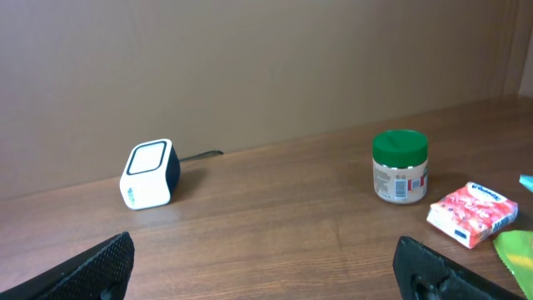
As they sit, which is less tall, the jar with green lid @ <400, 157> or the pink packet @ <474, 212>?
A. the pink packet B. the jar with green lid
A. the pink packet
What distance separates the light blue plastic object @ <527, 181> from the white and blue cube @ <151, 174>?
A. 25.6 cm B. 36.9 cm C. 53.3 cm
C. 53.3 cm
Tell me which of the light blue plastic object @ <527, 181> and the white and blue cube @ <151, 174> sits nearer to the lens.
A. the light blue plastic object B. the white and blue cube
A. the light blue plastic object
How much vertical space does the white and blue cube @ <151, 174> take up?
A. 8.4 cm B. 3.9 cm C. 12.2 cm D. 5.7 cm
A. 8.4 cm
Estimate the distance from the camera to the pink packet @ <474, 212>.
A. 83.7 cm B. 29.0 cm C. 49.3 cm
B. 29.0 cm
